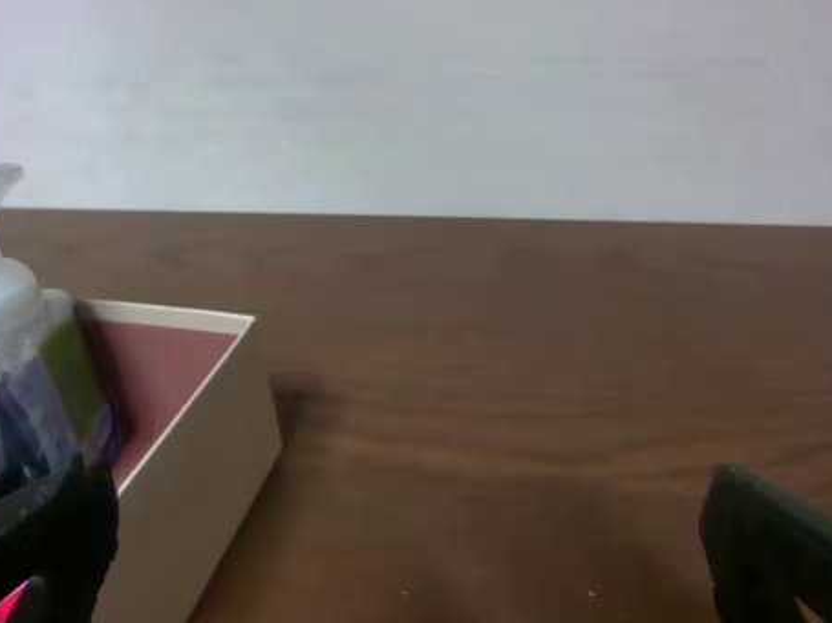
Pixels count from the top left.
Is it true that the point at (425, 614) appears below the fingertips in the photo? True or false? True.
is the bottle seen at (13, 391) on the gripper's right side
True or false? False.
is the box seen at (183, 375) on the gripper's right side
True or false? False.
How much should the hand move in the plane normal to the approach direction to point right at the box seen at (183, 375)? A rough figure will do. Go 12 cm left and 10 cm down.
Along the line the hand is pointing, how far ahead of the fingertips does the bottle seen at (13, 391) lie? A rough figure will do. Around 14 cm forward.
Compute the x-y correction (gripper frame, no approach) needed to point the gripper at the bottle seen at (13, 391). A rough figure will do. It's 17 cm left and 8 cm down.
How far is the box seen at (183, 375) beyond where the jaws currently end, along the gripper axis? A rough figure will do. 20 cm.
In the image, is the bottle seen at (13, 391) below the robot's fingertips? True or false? False.
